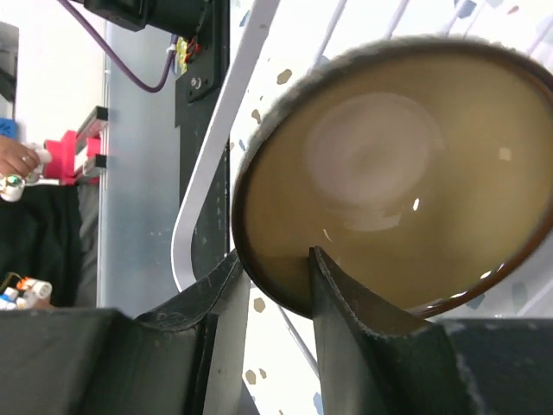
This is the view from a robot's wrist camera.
How far to the left or right of where the gripper is pointing is the brown glazed bowl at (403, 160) in mm?
=> 47 mm right.
How much farther forward along the gripper's pointing direction is the brown glazed bowl than the fingertips in mm?
=> 16 mm.
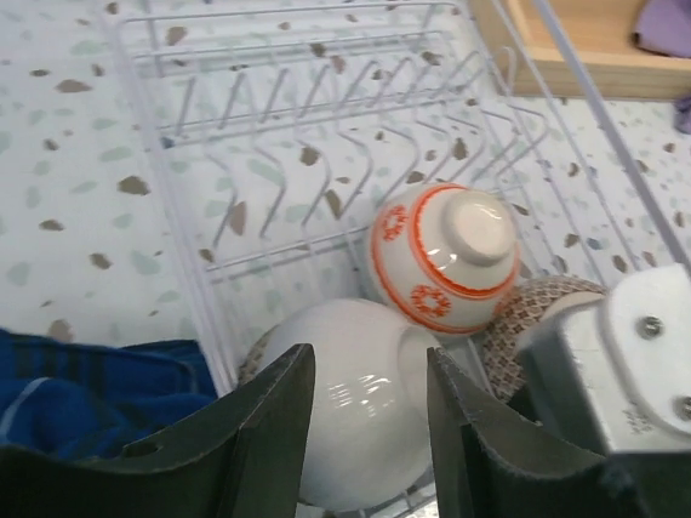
How far to the left or right of where the gripper is pointing is the blue plaid cloth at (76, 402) in mm?
=> 117 mm left.
How much farther forward along the gripper's pointing direction is the dish rack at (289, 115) than the fingertips in mm?
=> 279 mm.
